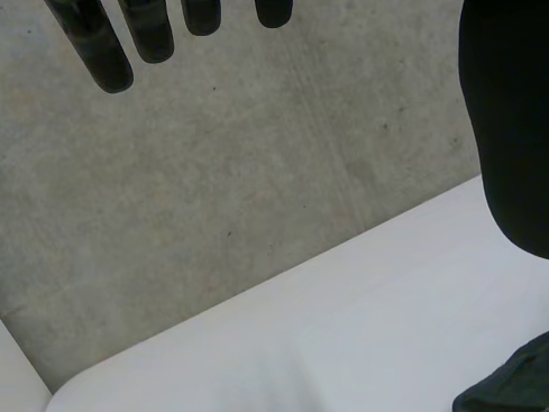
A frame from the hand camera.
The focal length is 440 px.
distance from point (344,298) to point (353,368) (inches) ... 5.0
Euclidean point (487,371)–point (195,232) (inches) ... 17.6
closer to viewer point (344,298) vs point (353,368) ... point (353,368)
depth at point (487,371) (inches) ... 17.5
